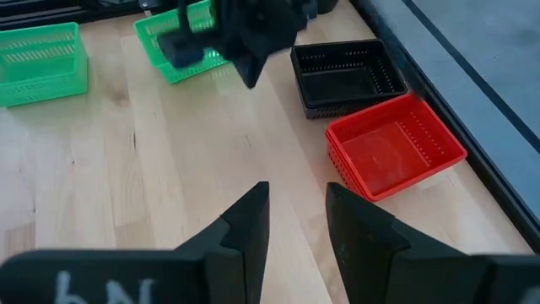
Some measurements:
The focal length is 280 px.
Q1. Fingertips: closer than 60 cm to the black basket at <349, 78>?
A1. Yes.

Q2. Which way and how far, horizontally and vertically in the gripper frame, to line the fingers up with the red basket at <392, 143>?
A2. Right by 18.1 cm, down by 8.2 cm.

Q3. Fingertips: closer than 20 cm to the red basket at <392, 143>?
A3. No.

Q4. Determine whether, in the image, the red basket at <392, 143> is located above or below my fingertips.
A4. Above.

